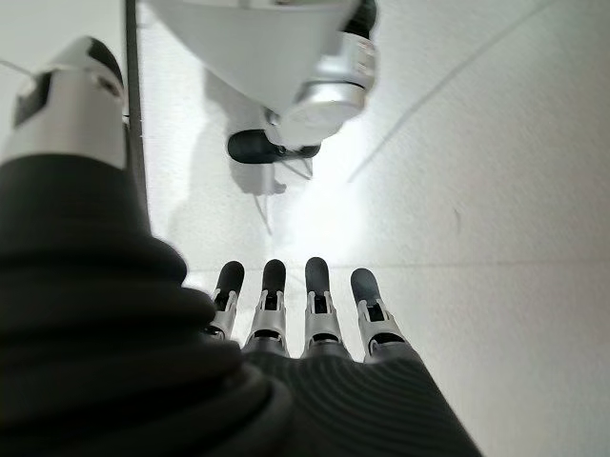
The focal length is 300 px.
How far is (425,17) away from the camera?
680 mm

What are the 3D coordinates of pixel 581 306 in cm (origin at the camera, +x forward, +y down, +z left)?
(72.7, 22.0, -70.1)

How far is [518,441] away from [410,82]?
2.960 feet

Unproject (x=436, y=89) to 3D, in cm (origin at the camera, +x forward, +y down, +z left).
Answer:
(69.0, -28.0, -34.2)

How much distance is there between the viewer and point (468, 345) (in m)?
0.738

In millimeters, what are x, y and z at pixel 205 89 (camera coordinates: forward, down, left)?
(607, -249, 159)

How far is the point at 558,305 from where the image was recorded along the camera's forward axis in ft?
2.390

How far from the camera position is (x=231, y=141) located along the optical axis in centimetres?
60.2

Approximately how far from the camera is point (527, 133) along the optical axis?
2.287 feet

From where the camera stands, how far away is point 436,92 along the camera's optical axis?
0.691m

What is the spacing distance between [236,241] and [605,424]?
3.315 feet

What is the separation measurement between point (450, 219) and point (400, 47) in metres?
0.409

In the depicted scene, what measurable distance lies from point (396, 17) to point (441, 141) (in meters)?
0.294

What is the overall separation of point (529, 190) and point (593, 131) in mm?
183

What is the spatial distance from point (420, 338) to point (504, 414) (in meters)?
0.279

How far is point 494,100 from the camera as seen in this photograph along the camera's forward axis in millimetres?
694

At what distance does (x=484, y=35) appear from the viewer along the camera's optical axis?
68.2 cm

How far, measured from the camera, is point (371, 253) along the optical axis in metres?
0.704
